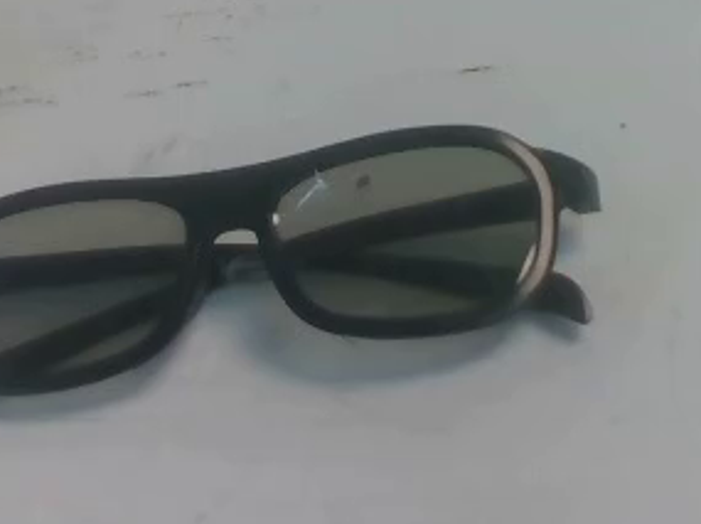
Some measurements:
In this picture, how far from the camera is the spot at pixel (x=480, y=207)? Approximately 363 millimeters.
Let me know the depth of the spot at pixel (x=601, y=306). Approximately 355 millimeters.
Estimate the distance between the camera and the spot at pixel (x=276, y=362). Approximately 365 millimeters.
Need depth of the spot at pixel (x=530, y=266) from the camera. Approximately 349 millimeters.
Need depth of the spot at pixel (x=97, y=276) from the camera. Approximately 378 millimeters.
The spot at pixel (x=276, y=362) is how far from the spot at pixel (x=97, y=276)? Approximately 51 millimeters.
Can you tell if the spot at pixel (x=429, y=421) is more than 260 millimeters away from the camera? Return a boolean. True
